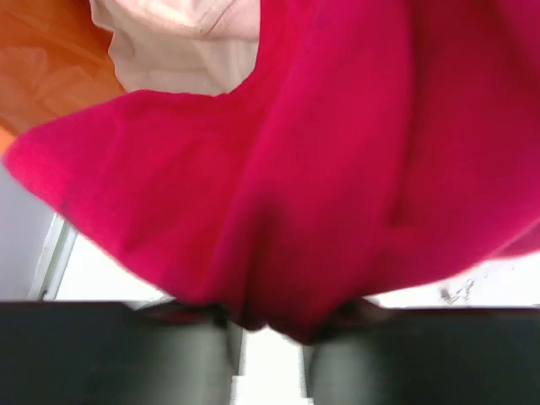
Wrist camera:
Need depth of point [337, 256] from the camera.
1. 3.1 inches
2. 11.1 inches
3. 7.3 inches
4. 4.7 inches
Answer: 1
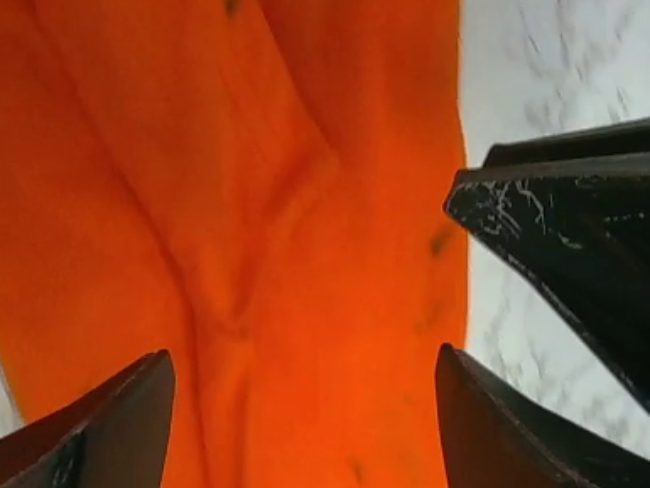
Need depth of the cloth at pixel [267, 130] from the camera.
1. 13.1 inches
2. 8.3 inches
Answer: 2
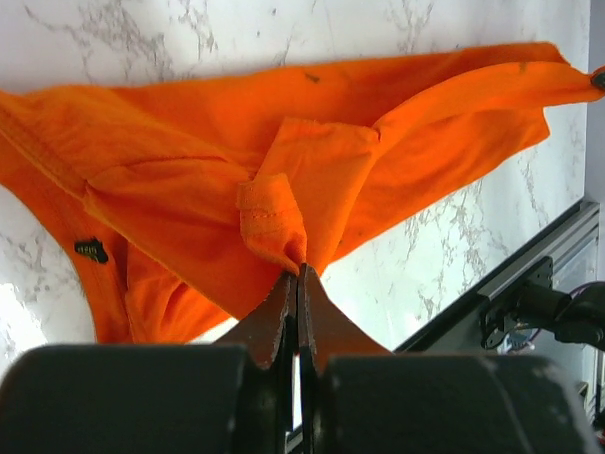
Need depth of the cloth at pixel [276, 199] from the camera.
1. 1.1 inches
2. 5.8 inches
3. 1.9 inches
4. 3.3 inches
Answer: 2
